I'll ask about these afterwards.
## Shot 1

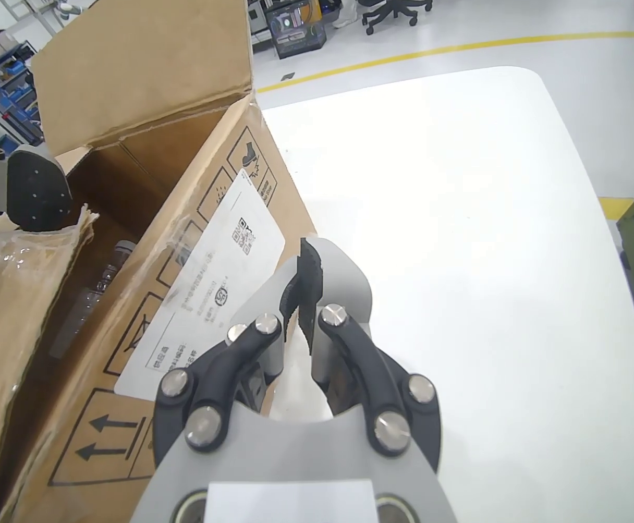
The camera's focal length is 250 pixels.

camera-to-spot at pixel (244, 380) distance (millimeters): 73
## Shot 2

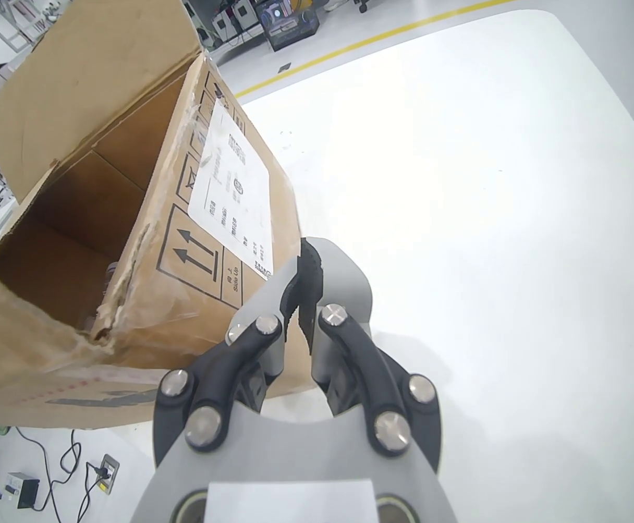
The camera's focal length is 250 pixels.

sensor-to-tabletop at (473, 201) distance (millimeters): 210
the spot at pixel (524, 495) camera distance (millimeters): 119
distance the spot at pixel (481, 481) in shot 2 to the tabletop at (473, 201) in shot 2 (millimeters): 192
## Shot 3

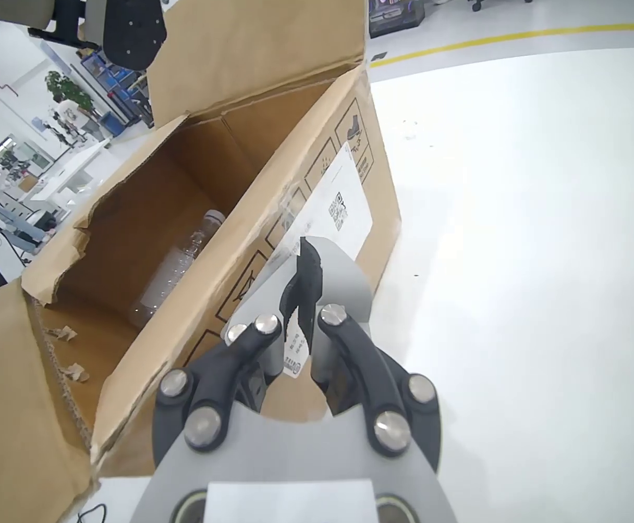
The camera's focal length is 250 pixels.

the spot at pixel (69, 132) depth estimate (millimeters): 4530
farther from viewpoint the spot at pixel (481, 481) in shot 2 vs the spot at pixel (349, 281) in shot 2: spot at pixel (481, 481) in shot 2
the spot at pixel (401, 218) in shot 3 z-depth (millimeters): 257
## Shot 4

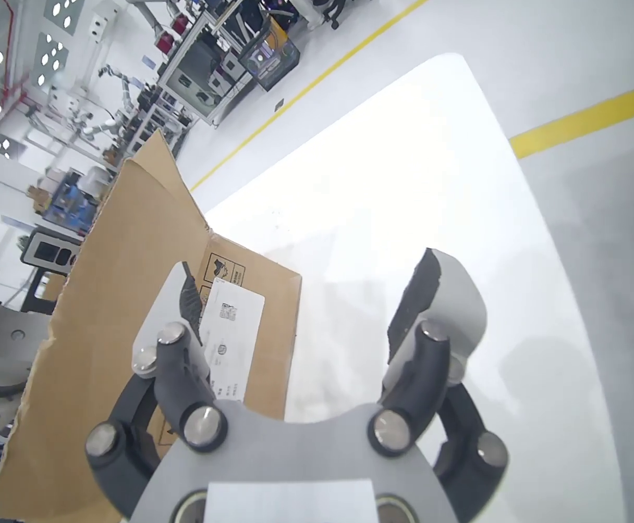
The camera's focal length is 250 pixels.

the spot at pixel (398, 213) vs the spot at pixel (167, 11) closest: spot at pixel (398, 213)
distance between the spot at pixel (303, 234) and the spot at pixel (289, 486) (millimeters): 380
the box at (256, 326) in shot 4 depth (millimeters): 296
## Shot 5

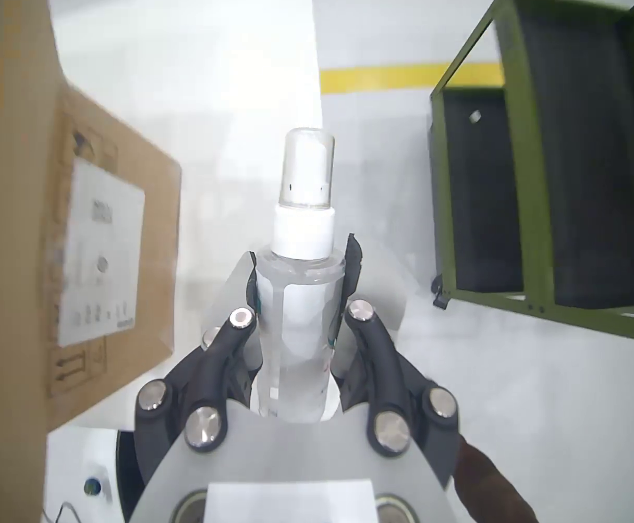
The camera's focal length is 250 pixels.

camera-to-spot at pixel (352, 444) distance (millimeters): 58
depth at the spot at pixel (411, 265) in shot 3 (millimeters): 238
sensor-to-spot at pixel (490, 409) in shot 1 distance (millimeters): 164
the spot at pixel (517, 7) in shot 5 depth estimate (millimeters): 455
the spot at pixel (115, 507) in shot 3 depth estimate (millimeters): 228
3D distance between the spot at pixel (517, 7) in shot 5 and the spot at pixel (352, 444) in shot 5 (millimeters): 802
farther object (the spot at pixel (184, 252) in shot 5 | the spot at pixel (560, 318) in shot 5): spot at pixel (560, 318) in shot 5
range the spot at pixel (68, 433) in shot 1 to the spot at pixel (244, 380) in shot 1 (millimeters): 73
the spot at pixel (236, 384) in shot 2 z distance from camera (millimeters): 69
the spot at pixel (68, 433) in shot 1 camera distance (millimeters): 79
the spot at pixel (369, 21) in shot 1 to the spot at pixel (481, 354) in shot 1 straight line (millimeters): 3080
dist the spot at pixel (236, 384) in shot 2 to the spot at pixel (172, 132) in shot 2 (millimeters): 129
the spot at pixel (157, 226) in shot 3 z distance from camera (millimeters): 306
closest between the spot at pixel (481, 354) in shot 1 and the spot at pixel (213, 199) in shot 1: spot at pixel (213, 199) in shot 1
